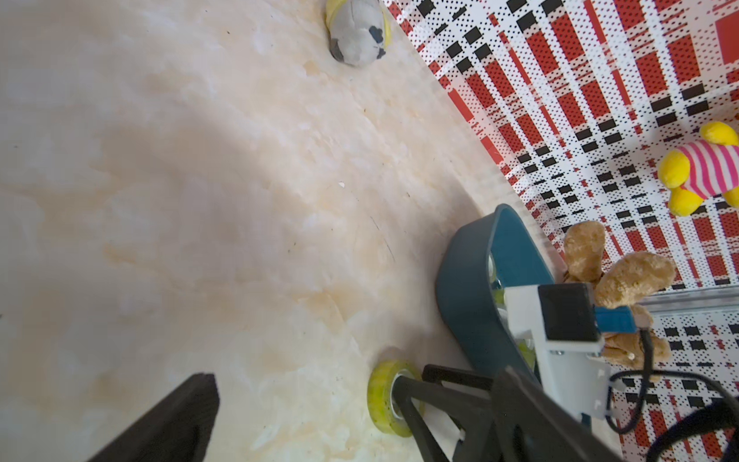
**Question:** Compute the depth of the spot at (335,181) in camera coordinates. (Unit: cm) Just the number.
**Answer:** 26.2

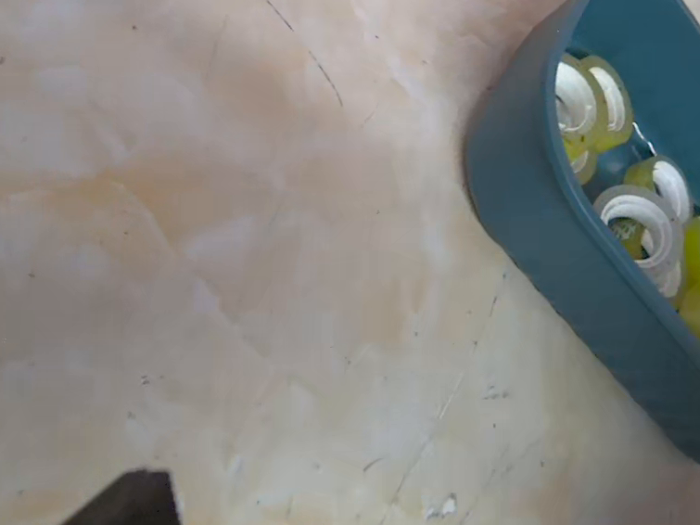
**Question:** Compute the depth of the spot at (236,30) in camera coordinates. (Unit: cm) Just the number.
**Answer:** 23.0

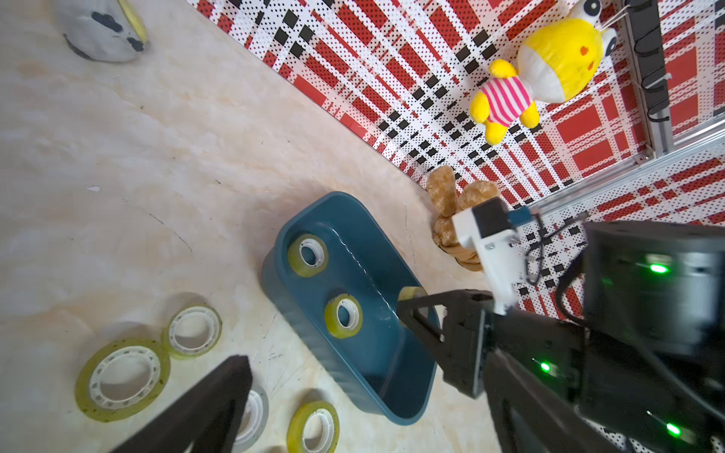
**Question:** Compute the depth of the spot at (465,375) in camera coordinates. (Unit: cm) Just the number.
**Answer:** 18.9

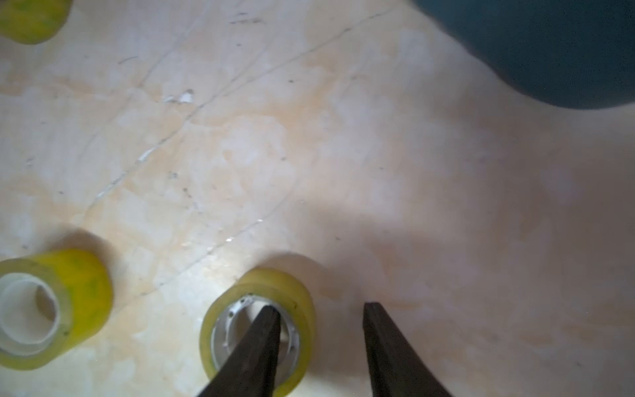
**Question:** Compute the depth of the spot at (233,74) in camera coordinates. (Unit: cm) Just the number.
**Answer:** 10.7

